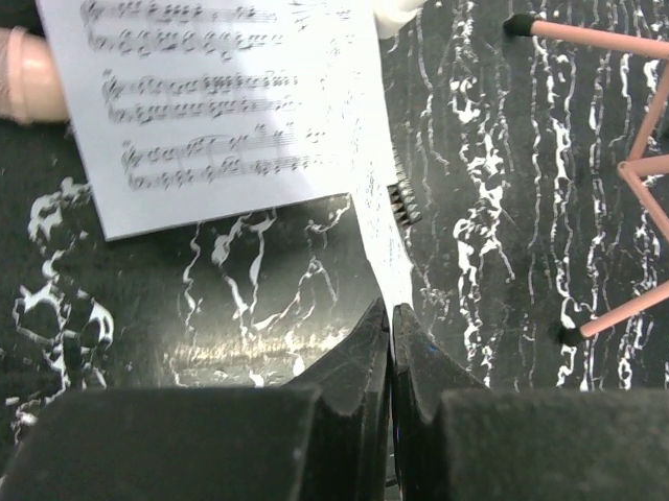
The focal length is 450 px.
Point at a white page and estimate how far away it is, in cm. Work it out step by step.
Pixel: (202, 78)
Opposite edges: (73, 120), (377, 60)
Apparent span = √((377 − 73)² + (120 − 60)²) = 310 px
True span ≈ 20.8 cm
Depth = focal length × true span / apparent span = 450 × 20.8 / 310 = 30.2 cm
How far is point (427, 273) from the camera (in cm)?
41.7
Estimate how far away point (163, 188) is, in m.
0.273
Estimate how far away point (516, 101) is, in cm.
46.2
